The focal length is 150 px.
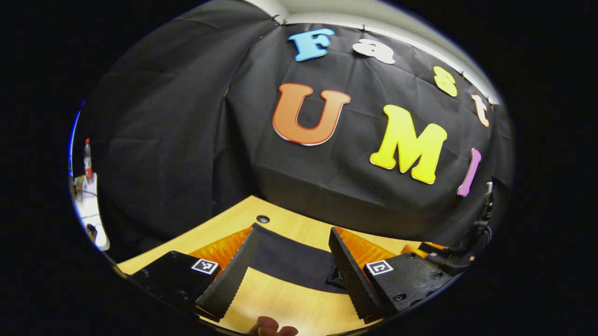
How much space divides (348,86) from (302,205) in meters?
0.626

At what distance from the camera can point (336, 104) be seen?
1.755ft

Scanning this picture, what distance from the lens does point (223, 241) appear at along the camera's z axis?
0.330 feet

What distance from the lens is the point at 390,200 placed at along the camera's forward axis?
1.704ft

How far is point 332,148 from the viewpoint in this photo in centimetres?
55.1

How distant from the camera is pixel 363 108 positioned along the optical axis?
512mm

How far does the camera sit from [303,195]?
0.605m

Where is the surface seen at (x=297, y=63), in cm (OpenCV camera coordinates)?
(-0.1, -61.0, 56.8)

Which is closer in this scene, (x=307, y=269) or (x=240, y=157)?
(x=307, y=269)

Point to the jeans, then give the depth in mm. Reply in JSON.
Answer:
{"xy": [289, 256], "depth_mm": 359}

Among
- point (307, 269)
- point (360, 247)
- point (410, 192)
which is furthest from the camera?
point (410, 192)

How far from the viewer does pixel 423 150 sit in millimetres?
453

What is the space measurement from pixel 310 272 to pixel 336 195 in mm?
343

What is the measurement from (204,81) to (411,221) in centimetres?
123.1

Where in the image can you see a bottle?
(87, 158)

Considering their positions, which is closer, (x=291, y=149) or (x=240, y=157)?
(x=291, y=149)

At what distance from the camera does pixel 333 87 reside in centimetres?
53.8

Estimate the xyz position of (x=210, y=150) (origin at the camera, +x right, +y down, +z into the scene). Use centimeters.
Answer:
(-43.7, -11.7, 65.9)

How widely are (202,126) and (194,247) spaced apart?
1.965ft
